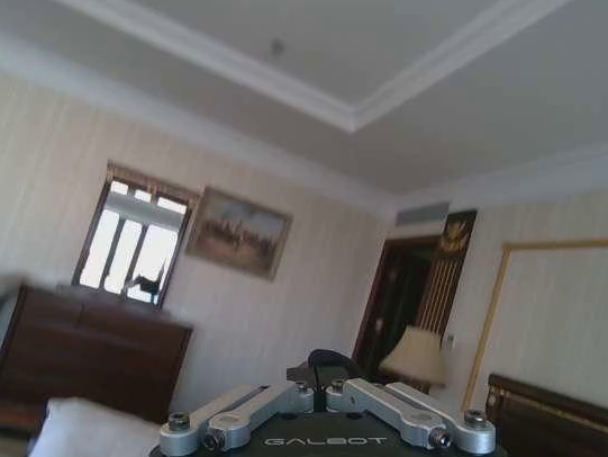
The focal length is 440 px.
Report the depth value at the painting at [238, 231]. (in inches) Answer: 147.1 in
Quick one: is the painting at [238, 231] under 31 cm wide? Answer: No
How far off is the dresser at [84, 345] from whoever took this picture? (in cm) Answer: 295.2 cm
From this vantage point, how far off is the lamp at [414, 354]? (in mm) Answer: 2755 mm
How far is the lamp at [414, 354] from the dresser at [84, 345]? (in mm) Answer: 2151 mm
